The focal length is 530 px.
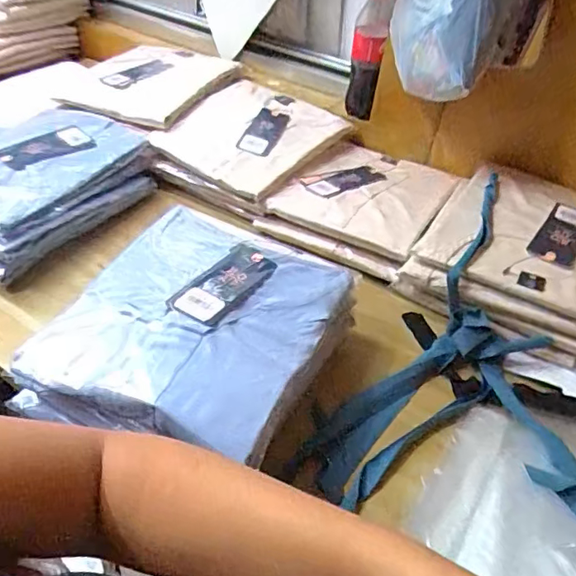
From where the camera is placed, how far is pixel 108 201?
685mm

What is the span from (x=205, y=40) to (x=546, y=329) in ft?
2.77

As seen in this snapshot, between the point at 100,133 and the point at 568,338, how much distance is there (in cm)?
62.0

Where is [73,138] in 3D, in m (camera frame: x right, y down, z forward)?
(-0.287, -0.200, 0.701)

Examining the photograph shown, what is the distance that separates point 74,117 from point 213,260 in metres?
0.39

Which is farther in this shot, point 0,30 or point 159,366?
point 0,30

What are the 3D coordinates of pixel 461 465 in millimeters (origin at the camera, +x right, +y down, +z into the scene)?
(152, 157, 476)

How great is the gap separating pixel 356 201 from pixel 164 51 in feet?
1.50

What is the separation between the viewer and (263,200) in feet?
2.28

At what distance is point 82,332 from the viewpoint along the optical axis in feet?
1.41

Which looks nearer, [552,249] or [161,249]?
[161,249]

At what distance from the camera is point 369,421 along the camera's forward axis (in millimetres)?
512

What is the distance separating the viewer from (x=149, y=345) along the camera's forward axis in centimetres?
41.4

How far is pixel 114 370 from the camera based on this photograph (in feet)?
1.30

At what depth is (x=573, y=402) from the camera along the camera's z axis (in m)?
0.54

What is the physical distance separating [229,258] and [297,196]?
0.721 ft

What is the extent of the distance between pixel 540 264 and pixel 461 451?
228 millimetres

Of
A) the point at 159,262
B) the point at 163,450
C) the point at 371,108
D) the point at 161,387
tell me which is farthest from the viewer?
the point at 371,108

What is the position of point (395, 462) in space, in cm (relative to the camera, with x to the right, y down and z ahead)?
(9.6, 15.7, 48.1)

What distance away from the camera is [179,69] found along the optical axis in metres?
0.86

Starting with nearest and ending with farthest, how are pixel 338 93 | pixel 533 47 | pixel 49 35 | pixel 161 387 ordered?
pixel 161 387, pixel 533 47, pixel 338 93, pixel 49 35

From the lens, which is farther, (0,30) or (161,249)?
(0,30)

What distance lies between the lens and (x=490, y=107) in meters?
0.73
